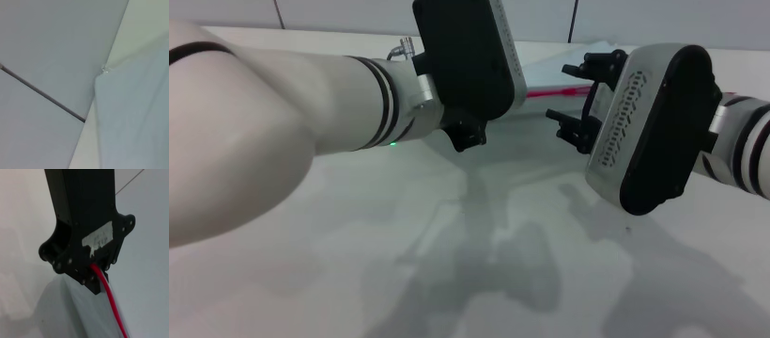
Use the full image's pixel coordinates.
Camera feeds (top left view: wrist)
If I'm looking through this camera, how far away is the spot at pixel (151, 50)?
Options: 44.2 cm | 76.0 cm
44.2 cm
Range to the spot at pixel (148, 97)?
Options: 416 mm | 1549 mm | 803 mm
416 mm
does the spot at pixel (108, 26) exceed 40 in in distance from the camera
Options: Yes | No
No
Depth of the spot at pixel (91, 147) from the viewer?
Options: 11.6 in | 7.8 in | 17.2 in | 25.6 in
17.2 in
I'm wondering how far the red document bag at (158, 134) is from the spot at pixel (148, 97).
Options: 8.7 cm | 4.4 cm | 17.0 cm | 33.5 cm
4.4 cm
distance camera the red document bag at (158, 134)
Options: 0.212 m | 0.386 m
0.386 m
